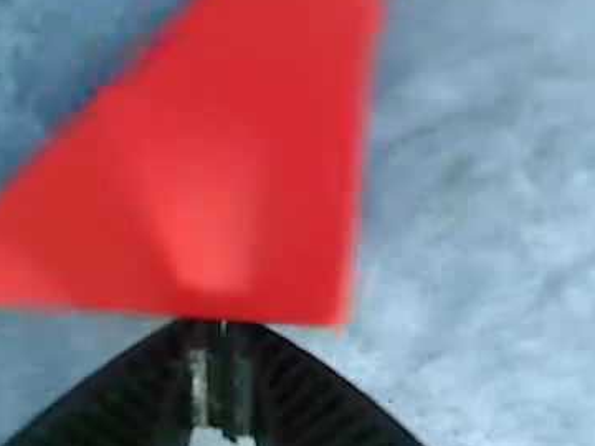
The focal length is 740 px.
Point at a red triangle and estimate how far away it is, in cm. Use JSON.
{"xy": [195, 192], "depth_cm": 10.4}
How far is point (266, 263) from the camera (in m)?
0.11
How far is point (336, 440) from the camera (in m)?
0.10
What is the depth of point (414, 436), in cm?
9.5
